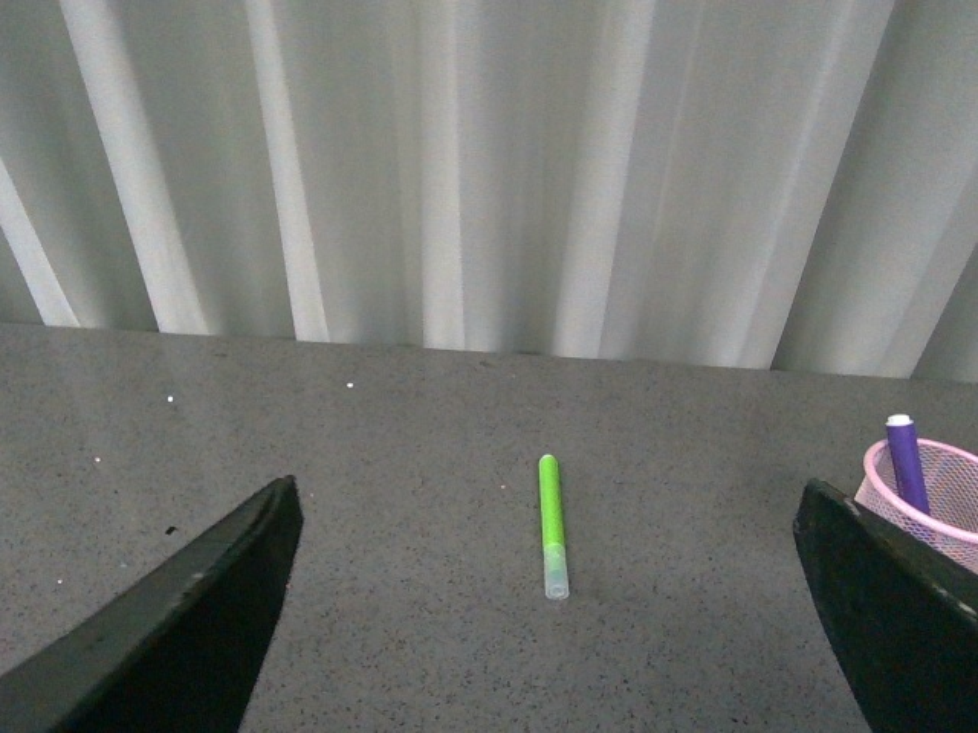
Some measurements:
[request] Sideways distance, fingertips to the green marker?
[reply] Measured sideways from the fingers, the position of the green marker is 0.038 m to the right.
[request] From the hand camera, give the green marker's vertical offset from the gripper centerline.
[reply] The up/down offset of the green marker from the tool axis, in the tool frame, is 0.248 m down.
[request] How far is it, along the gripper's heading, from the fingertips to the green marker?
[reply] Counting only the direction the gripper points, the green marker is ahead of the jaw tips by 0.254 m.
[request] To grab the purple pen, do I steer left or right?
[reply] From the hand's current position, the purple pen is to the right.
